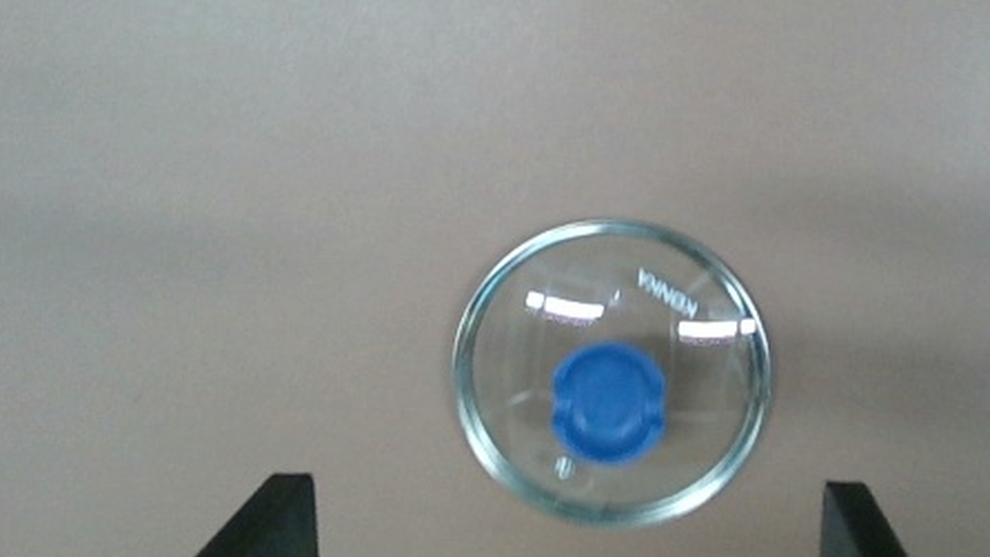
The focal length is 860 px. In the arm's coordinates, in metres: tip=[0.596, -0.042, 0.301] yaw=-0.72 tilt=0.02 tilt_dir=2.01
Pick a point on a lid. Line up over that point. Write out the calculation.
Lid: at (609, 349)
Where the gripper would land: (617, 274)
Offset right in the image ≈ -0.003 m
Offset up in the image ≈ -0.029 m
Image right, in the arm's axes = (cos(yaw), sin(yaw)) = (cos(-0.72), sin(-0.72)) = (0.752, -0.659)
Image up, in the arm's axes = (-sin(yaw), cos(yaw)) = (0.659, 0.752)
Move = offset right × image right + offset up × image up = -0.003 × (0.752, -0.659) + (-0.029) × (0.659, 0.752) = (-0.021, -0.020) m
New position = tip + move = (0.596, -0.042) + (-0.021, -0.020) = (0.575, -0.062) m
Length of the move = √((-0.021)² + (-0.020)²) = 0.029 m
Lined up before moving (within 0.02 m)? 0.029 ≥ 0.02, so no
